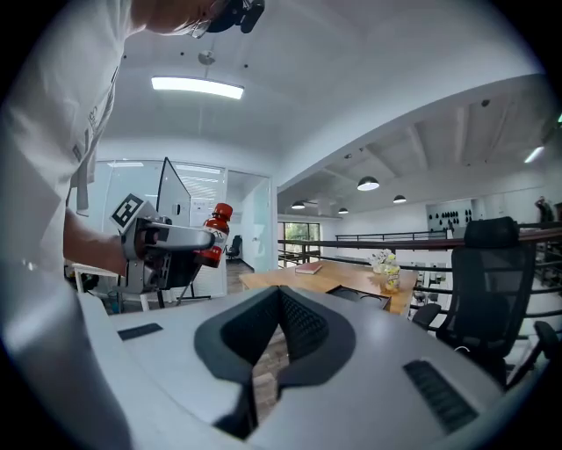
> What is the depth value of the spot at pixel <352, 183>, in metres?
5.647
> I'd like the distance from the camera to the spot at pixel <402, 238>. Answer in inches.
191.7
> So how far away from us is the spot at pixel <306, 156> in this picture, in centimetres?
214.0
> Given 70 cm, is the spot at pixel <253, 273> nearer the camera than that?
No
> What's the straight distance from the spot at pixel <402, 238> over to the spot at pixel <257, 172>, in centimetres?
671.6
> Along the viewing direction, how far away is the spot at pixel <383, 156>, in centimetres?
364.1
